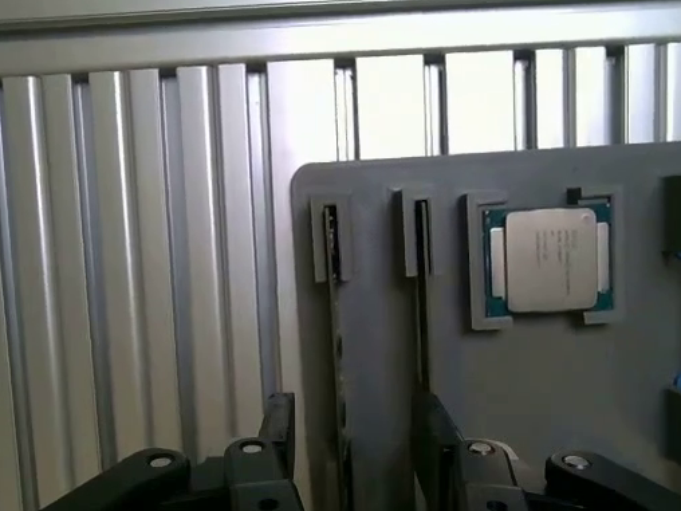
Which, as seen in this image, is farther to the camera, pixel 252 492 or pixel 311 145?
pixel 311 145

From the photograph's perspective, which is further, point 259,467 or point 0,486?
point 0,486

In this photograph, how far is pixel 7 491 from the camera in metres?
0.242

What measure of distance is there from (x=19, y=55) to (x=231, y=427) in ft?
0.647

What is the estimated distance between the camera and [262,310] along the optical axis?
242 millimetres

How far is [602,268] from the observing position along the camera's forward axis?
224 millimetres

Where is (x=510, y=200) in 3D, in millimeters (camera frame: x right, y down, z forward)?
(73, -24, 233)

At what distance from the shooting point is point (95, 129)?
0.778ft

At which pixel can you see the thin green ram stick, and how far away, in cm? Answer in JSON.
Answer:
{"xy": [343, 373], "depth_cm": 23.5}

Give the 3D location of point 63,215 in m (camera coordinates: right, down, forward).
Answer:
(-0.129, -0.019, 0.239)

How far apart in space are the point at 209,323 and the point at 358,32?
0.485 ft

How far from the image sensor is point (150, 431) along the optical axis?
242 mm

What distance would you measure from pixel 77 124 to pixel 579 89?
22.9 centimetres

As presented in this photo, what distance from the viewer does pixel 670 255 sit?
0.777ft

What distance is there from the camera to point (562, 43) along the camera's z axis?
241mm

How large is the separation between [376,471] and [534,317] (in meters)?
0.099

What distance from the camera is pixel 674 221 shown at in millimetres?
229
